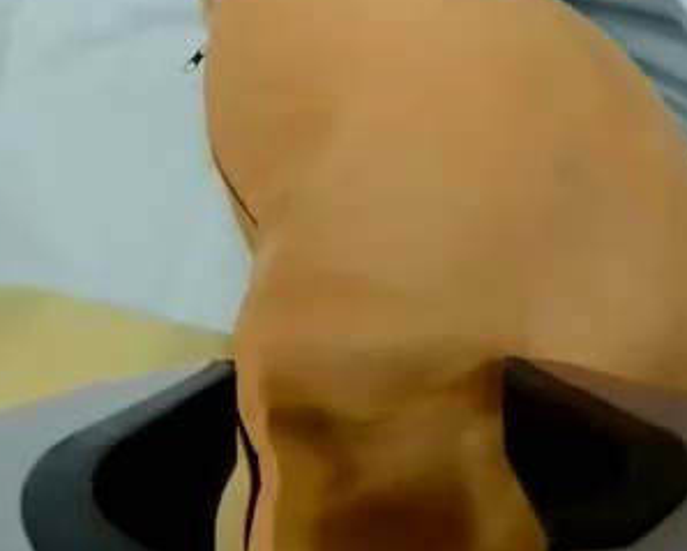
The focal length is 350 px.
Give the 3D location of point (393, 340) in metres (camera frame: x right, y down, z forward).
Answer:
(0.015, 0.021, 0.110)

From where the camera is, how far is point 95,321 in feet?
0.648

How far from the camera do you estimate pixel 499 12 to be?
0.388ft

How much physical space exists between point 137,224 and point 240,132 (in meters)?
0.108

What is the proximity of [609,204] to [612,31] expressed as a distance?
64.9cm

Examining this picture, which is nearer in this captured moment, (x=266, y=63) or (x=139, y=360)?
(x=266, y=63)

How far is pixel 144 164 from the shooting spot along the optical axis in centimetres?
20.6

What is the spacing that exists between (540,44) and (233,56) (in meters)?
0.153

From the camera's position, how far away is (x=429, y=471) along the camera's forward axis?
0.356 feet

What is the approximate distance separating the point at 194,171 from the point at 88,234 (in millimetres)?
80

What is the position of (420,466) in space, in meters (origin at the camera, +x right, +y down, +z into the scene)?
(0.024, 0.063, 0.109)

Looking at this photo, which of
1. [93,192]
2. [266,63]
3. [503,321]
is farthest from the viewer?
[93,192]

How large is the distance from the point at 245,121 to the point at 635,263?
0.174m

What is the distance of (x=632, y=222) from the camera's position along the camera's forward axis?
10.4cm

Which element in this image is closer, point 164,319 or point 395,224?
point 395,224

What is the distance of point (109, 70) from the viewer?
0.190 m

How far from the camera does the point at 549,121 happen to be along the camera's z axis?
0.365 ft

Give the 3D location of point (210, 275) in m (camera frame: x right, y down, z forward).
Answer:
(-0.087, 0.002, 0.227)

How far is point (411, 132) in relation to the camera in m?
0.117

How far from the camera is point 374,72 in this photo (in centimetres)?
12.4

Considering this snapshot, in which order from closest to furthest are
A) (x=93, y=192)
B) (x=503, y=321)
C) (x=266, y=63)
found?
(x=503, y=321), (x=266, y=63), (x=93, y=192)

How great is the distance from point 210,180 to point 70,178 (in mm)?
94

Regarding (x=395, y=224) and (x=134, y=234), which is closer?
(x=395, y=224)
